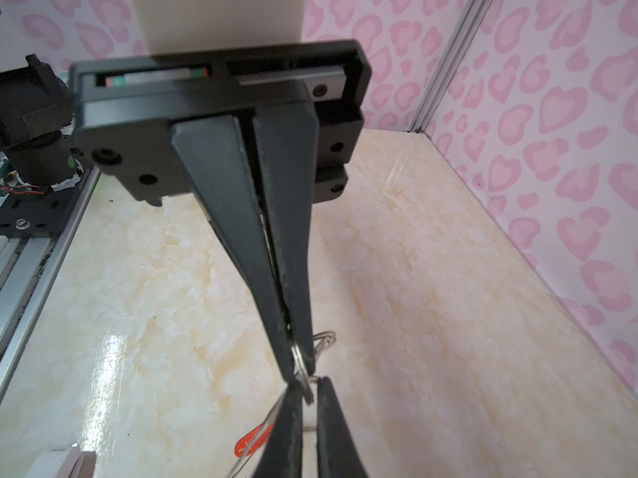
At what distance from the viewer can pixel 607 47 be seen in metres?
0.422

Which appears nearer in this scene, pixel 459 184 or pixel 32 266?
pixel 32 266

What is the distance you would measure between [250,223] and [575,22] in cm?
67.0

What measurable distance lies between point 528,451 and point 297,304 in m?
0.370

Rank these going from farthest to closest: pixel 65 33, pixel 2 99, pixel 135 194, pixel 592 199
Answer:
1. pixel 65 33
2. pixel 592 199
3. pixel 2 99
4. pixel 135 194

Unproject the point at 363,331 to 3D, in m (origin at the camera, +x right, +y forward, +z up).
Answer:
(0.056, 0.338, -0.109)

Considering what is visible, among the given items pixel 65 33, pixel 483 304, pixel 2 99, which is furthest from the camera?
pixel 65 33

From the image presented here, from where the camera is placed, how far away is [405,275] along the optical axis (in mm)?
411

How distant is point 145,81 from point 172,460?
27.4 cm

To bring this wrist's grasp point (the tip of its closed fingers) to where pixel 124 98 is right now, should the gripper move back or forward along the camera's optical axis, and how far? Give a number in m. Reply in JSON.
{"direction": "back", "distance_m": 0.017}

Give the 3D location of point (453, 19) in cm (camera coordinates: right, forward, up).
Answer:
(30.9, 63.1, 47.5)

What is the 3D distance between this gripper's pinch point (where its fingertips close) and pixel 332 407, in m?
0.019

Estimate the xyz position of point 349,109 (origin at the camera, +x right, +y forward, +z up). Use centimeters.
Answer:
(1.3, 11.4, 5.1)

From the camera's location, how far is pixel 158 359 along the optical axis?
0.268 m

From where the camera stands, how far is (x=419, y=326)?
0.361 m

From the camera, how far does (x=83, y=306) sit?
0.282 meters

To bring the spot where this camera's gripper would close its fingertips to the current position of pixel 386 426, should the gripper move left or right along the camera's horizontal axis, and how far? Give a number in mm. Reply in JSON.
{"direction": "right", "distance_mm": 74}

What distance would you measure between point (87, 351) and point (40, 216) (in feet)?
0.622

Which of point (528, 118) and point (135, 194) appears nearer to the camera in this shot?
point (135, 194)

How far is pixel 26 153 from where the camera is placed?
30.9 cm

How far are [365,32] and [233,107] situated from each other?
0.681m

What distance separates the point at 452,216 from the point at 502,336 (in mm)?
227

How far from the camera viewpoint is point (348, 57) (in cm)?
10.3

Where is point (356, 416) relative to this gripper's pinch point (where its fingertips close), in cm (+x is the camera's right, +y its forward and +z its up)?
(4.3, 18.4, -12.1)

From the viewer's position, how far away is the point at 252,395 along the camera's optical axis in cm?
26.7

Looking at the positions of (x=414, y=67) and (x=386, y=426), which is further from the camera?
(x=414, y=67)

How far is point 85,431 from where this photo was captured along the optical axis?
0.221 metres
